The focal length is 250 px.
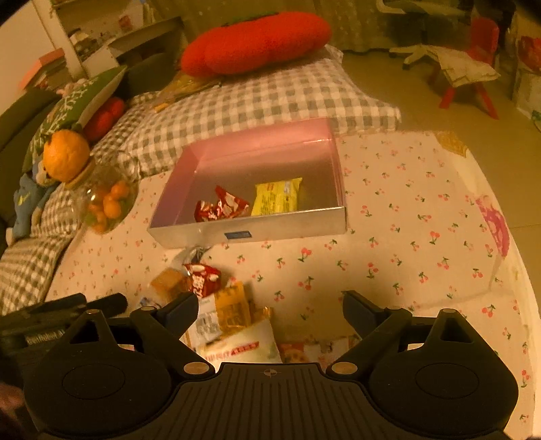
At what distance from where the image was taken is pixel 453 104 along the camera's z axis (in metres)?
0.907

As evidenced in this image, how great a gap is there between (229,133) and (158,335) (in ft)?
1.298

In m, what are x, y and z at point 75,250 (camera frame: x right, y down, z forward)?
(-0.425, 0.038, 0.427)

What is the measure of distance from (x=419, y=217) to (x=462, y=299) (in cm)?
11.4

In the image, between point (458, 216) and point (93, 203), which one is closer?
point (458, 216)

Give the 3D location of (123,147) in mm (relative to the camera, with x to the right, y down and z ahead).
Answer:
(-339, -196, 483)

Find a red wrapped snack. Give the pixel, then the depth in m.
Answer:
(220,205), 0.316 m

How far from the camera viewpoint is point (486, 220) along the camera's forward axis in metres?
0.235

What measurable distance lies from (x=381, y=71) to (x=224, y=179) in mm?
1521

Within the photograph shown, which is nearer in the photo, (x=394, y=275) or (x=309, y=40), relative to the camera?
(x=394, y=275)

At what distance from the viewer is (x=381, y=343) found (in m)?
0.067

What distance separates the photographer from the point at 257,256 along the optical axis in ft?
0.976

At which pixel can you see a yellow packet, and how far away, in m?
(277, 196), 0.311 m

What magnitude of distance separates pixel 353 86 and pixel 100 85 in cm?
75.9

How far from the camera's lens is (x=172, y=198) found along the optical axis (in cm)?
37.1

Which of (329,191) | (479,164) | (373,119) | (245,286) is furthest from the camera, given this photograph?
(479,164)

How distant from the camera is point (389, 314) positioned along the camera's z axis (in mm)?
90

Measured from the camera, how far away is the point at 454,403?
3.5 centimetres

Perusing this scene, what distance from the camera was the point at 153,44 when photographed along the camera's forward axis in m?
1.423

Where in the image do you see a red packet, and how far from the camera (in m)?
(203, 279), 0.253 m
